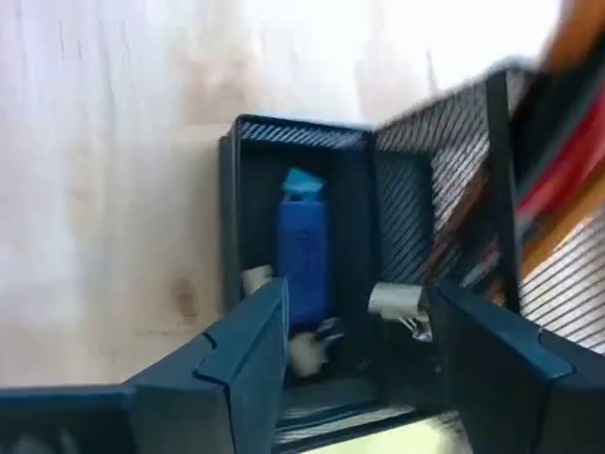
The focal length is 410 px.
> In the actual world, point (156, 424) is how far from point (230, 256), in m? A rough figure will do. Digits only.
0.13
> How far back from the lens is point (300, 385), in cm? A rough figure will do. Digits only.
17
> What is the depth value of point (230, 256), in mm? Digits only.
164
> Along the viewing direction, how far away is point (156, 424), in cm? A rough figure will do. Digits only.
4
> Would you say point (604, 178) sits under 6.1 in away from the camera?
yes
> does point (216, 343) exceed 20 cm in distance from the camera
no
